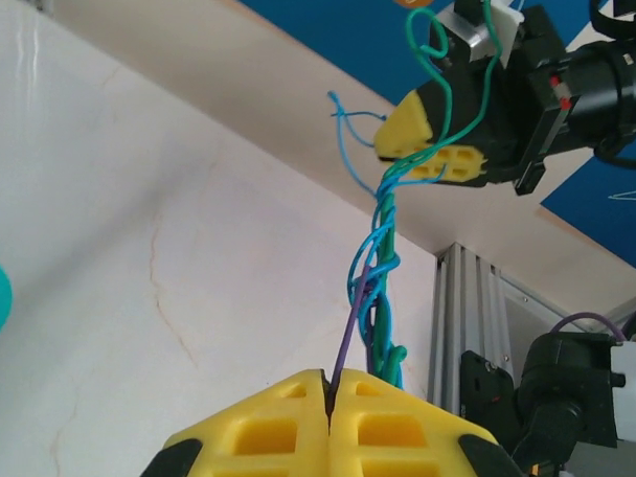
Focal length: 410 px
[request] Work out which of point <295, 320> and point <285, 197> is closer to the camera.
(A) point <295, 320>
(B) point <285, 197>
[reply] (A)
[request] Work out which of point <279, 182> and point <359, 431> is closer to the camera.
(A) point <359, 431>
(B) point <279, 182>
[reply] (A)
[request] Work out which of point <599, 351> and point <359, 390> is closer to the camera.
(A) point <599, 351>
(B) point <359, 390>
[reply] (B)
